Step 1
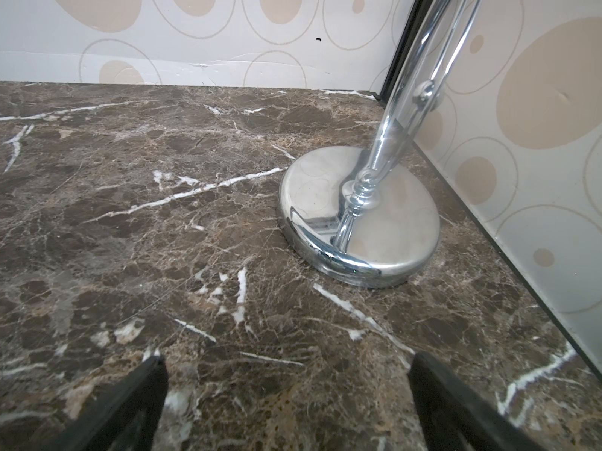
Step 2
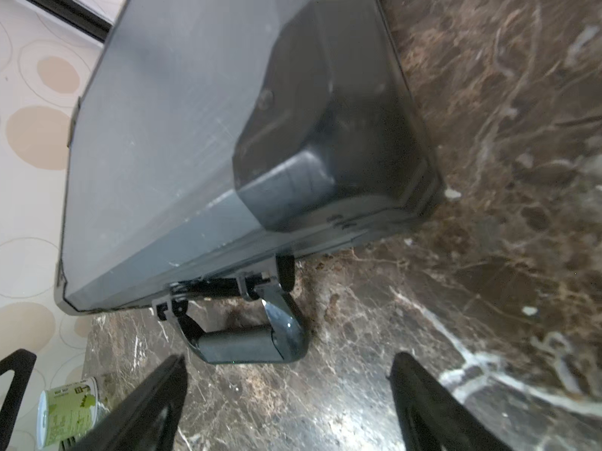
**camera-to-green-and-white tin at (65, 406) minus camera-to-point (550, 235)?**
25.7 centimeters

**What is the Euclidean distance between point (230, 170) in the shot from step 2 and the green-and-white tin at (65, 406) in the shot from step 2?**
52.5 centimeters

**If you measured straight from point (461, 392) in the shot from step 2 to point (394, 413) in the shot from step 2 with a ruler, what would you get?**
3.6 centimeters

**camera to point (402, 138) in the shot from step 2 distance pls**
7.1 centimeters

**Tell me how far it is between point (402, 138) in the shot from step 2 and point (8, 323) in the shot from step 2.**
68.0 centimeters

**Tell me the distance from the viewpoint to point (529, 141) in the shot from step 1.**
28.3 centimeters

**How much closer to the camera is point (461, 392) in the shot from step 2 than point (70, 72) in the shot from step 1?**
20.6 centimeters

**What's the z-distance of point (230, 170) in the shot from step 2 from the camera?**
8.3 centimeters

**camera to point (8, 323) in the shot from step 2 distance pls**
42.2 centimeters

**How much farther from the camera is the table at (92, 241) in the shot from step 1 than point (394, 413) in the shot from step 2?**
4.3 centimeters

